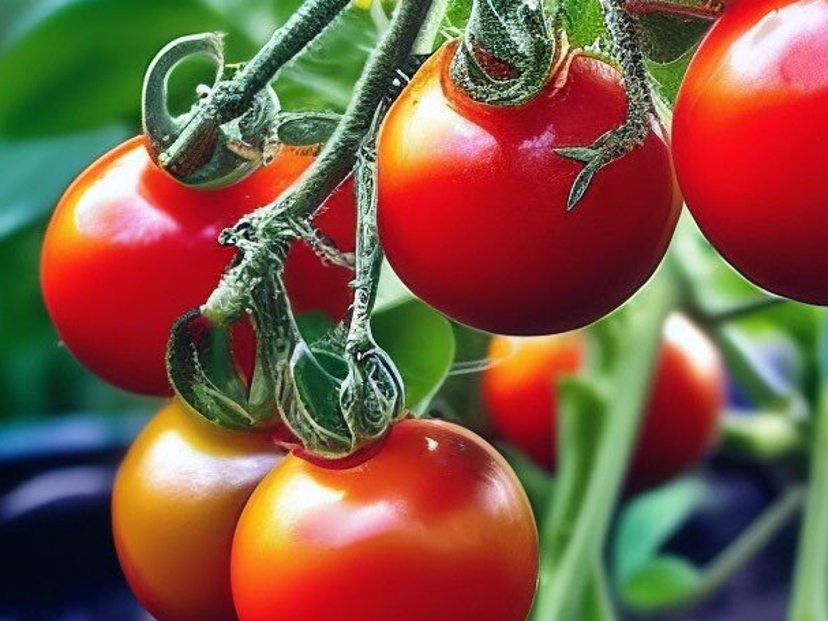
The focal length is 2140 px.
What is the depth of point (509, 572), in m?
0.251
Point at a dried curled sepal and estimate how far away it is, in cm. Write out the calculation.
Position in the image: (197, 127)
Edges: (157, 52), (242, 178)
Size in pixels = √((242 − 157)² + (178 − 52)²) = 152 px
Real size ≈ 1.8 cm
Depth = focal length × real size / size in pixels = 2140 × 1.8 / 152 = 25.3 cm
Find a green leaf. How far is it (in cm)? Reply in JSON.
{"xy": [85, 60], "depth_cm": 37.9}
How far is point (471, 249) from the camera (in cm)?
23.6
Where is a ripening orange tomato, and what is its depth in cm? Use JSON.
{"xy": [388, 569], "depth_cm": 24.4}
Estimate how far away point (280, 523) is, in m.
0.246
